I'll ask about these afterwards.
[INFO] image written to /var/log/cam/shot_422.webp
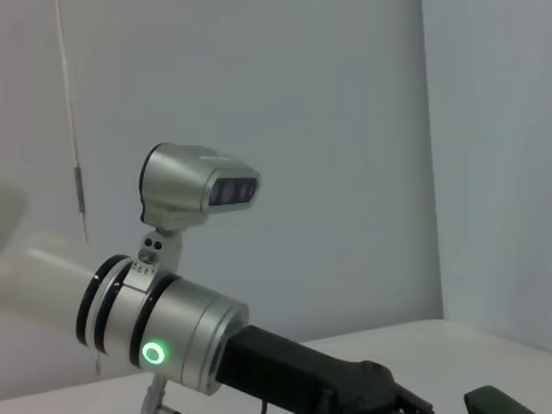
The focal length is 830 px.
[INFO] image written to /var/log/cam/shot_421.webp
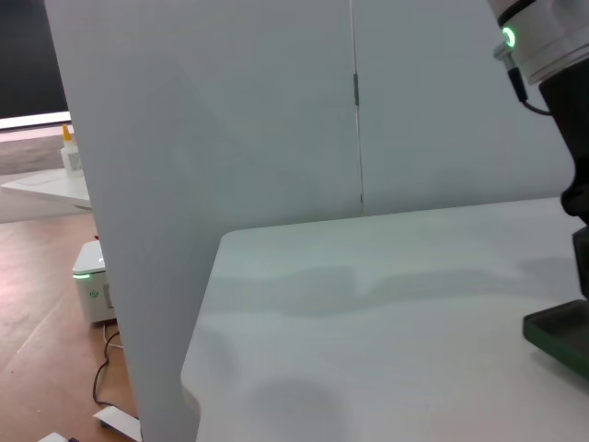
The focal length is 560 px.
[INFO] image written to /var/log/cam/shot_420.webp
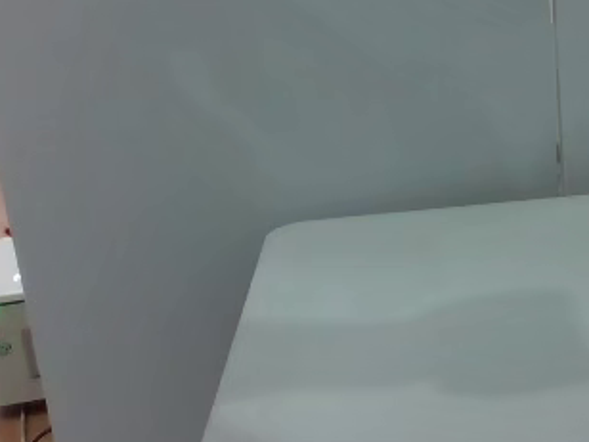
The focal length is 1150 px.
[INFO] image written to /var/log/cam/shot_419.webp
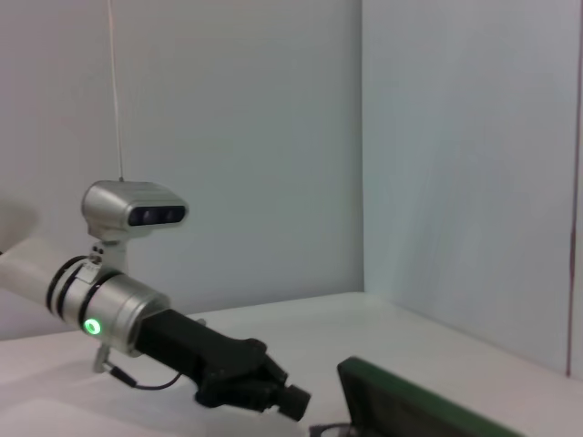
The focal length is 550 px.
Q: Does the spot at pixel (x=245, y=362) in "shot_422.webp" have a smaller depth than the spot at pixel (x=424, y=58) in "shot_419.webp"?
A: Yes.
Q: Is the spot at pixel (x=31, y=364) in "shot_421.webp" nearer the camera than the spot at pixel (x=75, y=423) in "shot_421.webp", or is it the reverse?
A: The spot at pixel (x=75, y=423) in "shot_421.webp".
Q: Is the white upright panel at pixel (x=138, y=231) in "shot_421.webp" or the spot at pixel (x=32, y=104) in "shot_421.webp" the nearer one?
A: The white upright panel at pixel (x=138, y=231) in "shot_421.webp".
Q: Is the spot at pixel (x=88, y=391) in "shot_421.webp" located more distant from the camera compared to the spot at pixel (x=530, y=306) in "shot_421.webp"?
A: Yes.
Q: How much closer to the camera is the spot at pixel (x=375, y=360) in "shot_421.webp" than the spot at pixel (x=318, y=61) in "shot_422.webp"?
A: 40.1 cm.
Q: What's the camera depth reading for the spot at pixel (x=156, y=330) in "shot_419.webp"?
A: 43.1 cm.
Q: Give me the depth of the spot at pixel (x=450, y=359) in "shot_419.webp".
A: 65.3 cm.
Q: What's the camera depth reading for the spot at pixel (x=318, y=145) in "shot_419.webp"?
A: 88.7 cm.
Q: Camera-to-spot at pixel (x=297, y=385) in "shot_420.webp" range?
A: 57.7 cm.
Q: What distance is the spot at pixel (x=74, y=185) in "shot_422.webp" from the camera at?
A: 80.0 cm.
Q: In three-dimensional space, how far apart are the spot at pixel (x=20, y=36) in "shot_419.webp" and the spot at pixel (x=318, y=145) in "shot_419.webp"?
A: 43.8 cm.
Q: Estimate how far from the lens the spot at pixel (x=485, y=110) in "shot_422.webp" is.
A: 80.2 cm.
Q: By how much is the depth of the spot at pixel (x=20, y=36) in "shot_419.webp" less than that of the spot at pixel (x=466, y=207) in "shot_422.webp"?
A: 17.5 cm.
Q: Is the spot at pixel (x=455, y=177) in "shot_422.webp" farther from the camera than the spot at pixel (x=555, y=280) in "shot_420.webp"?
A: Yes.
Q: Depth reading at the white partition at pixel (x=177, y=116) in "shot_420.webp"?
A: 84.7 cm.
